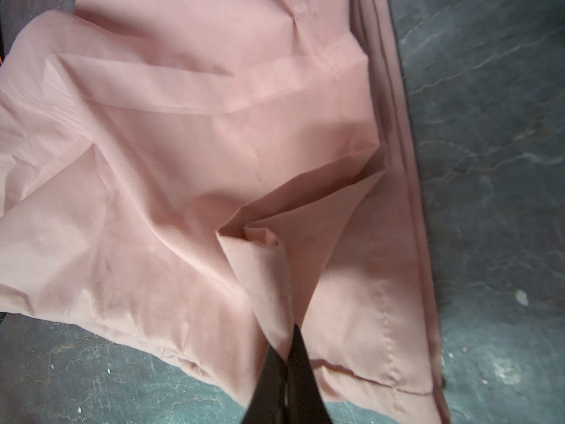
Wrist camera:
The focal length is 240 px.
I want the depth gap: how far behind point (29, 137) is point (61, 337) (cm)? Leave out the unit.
7.5
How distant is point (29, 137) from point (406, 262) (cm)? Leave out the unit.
36.1
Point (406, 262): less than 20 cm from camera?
Yes.
